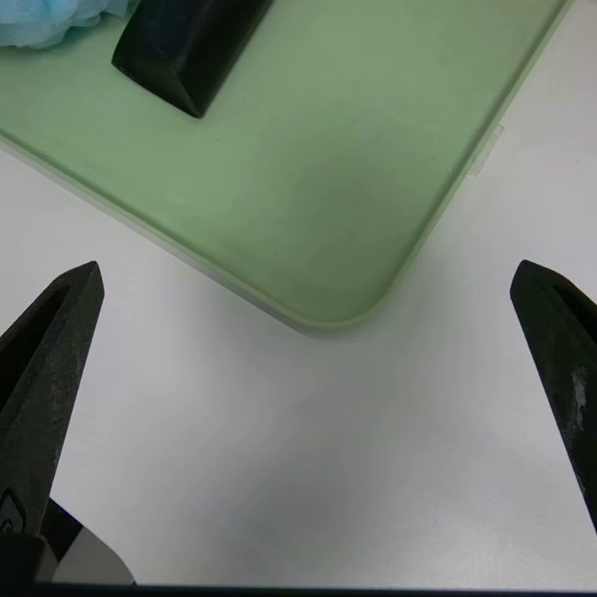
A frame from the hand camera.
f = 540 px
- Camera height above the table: 26.5 cm
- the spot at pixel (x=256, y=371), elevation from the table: 0.0 cm
